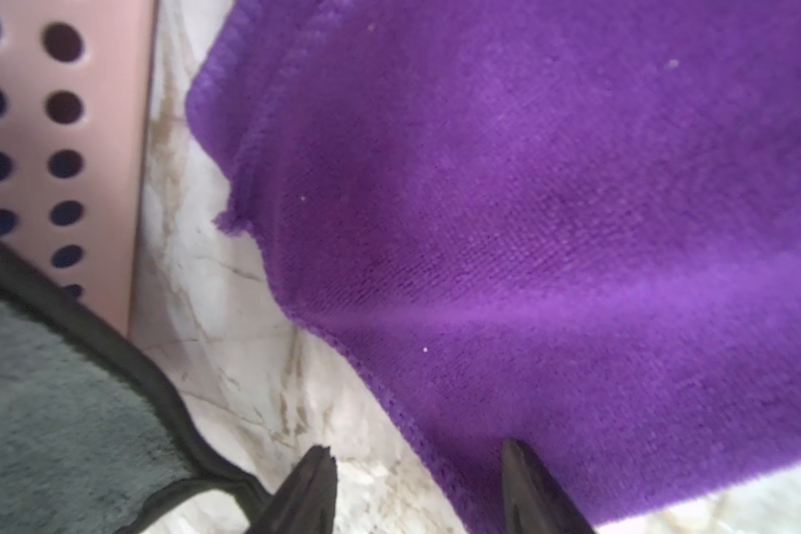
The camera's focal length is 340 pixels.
If I want the fingers aimed exactly at the pink perforated basket @ x=111, y=160, how do I shift them without going forward?
left by 9.2 cm, up by 6.8 cm

With respect to the gripper, is the grey cloth @ x=16, y=398 located on the left or on the right?
left

how much further does the gripper need to advance to be level with the pink perforated basket @ x=111, y=160
4.2 cm

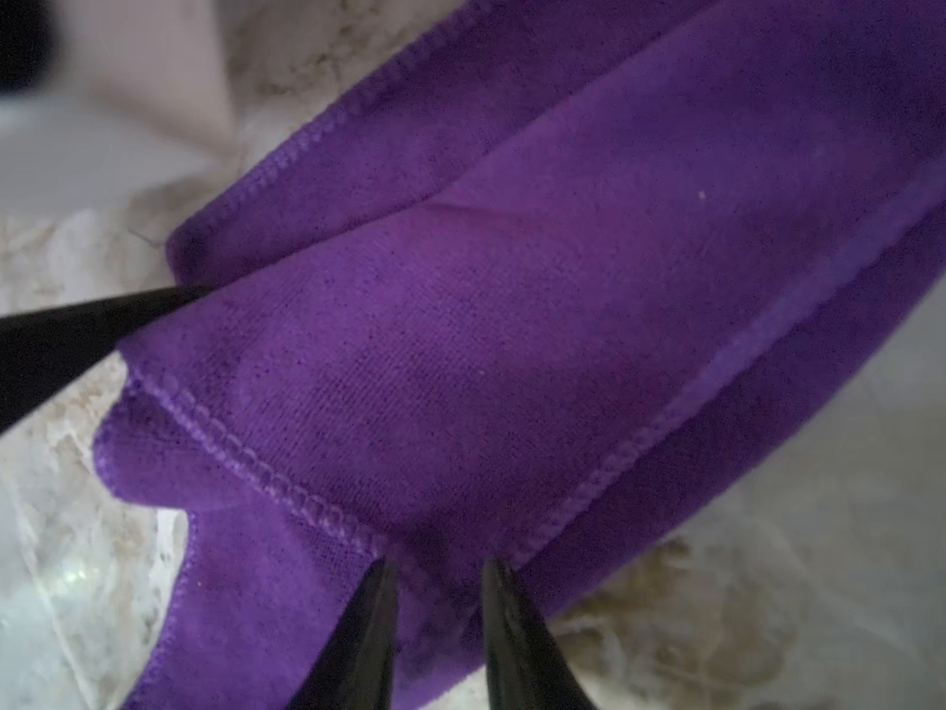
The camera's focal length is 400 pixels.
If I want the fingers aimed exactly at the cloth @ x=495, y=309, how do I shift them without going forward?
right by 1.2 cm, up by 5.4 cm

how much further does the gripper need to advance to be level with the cloth @ x=495, y=309
2.7 cm

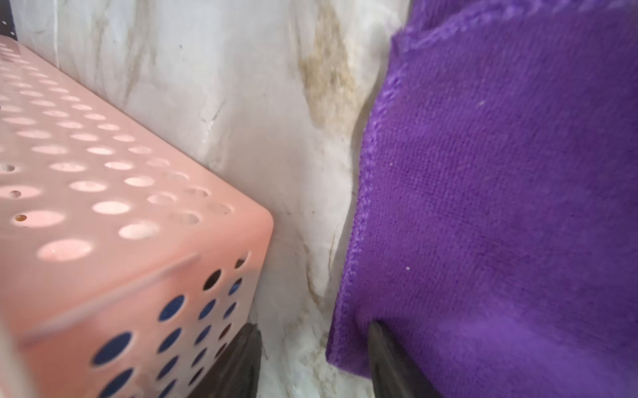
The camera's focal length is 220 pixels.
If I want the fingers aimed exactly at the cloth @ x=500, y=172, how do I shift them without going forward?
right by 5.3 cm, up by 6.7 cm

